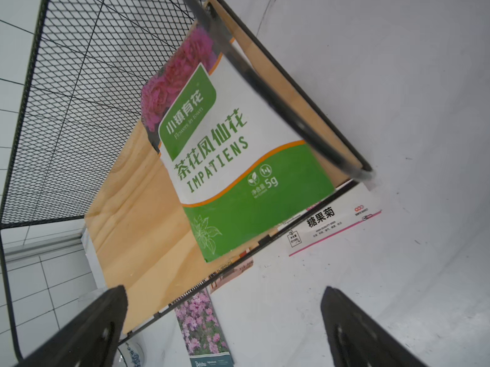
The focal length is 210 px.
- Where is the green seed bag at [243, 162] left-right relative to the gripper fingers, and how far?
- Right by 1.1 centimetres
- Tell me how much farther the gripper must advance to line up with the green seed bag at [243, 162].
- 6.6 centimetres
- camera view, up or down, to get the fingers pointed at the green seed bag at [243, 162]
- Up
